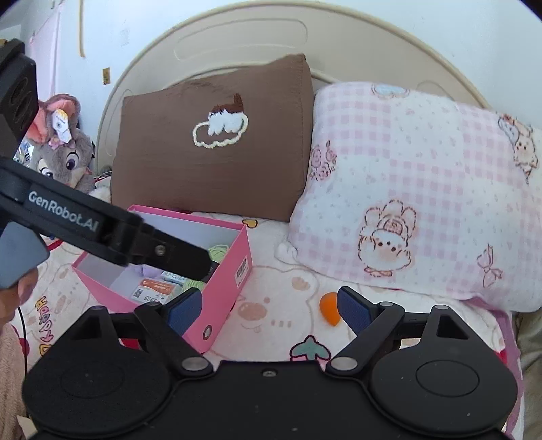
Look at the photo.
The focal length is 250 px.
In the comparison between the spot at (454, 124) and the spot at (395, 377), the closer to the camera is the spot at (395, 377).
The camera sees the spot at (310, 201) at a depth of 461 mm.
Seen from the camera, the spot at (203, 237) lies at a depth of 473 mm.
The spot at (208, 178) appears at a camera distance of 555 mm.
The distance from the spot at (454, 124) to the spot at (310, 201) is 327 mm.
The camera depth at the spot at (287, 262) is 476 mm.
